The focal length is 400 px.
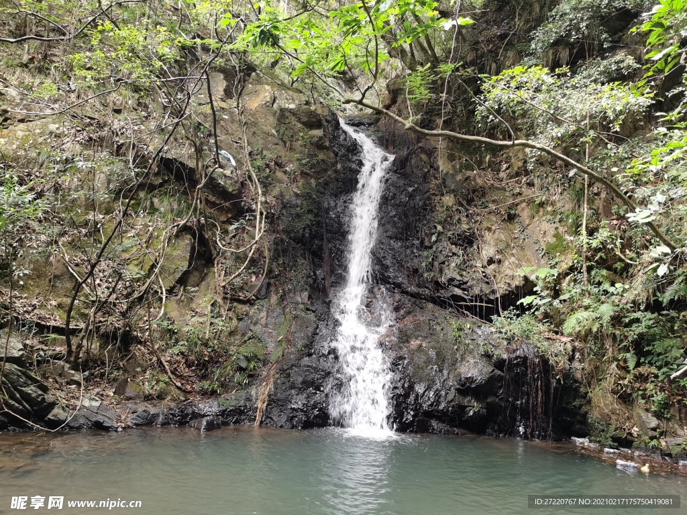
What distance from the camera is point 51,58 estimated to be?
900cm

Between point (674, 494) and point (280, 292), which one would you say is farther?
point (280, 292)

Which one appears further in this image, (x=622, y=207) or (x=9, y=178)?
(x=622, y=207)

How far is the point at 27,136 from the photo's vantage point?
7859 millimetres

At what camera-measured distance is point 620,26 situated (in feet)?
28.9

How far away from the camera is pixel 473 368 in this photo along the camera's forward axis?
7.34 m

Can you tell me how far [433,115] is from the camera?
12.1 metres

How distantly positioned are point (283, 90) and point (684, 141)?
38.1 ft

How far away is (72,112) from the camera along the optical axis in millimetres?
8383

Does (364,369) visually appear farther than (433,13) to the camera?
Yes

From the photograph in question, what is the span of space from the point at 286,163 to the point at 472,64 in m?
5.95

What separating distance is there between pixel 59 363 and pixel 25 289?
1471 mm

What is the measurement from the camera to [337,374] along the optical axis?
7648mm

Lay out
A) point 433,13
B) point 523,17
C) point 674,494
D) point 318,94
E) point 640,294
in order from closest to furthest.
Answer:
point 433,13, point 674,494, point 640,294, point 523,17, point 318,94

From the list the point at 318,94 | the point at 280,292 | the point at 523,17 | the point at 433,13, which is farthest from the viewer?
the point at 318,94

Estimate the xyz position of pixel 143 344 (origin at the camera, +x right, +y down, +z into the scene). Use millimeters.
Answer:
(-3540, 1536, 7121)

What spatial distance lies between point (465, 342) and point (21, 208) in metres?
7.45

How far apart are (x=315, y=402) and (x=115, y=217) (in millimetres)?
5317

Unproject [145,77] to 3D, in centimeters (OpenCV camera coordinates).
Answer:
(-364, -332, 741)

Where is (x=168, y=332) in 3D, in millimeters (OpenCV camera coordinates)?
(-3219, 1385, 7391)

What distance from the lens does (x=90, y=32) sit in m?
8.02

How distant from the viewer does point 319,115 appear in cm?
1272

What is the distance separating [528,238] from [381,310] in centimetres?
365
